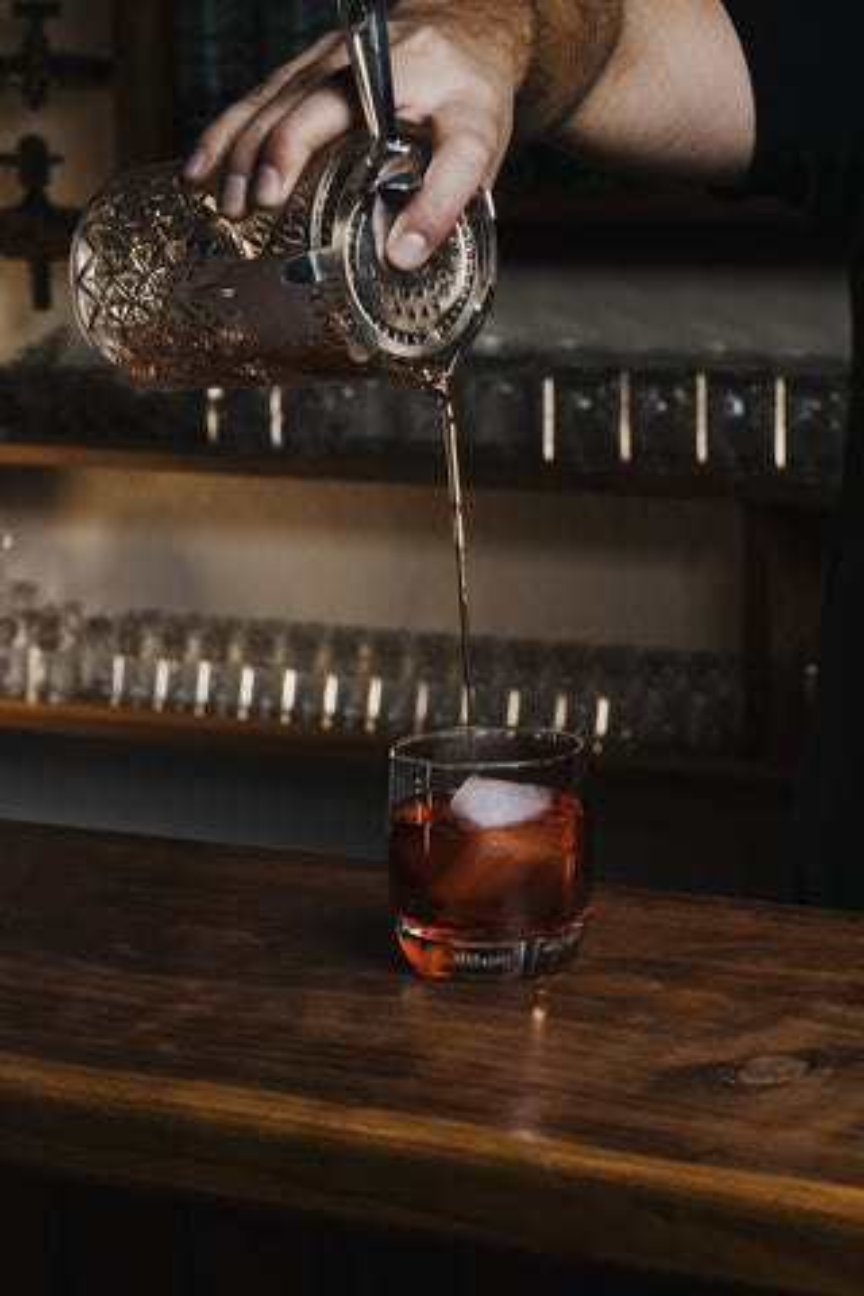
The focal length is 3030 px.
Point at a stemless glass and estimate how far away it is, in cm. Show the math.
Pixel: (487, 851)
Edge pixels: (484, 730), (492, 981)
Apparent size = √((492 - 484)² + (981 - 730)²) = 251 px
Physical size ≈ 10.0 cm
Depth = focal length · physical size / apparent size = 3030 · 10.0 / 251 = 120.7 cm
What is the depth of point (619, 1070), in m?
1.13
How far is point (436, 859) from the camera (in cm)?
120.2
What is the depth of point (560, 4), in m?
1.52
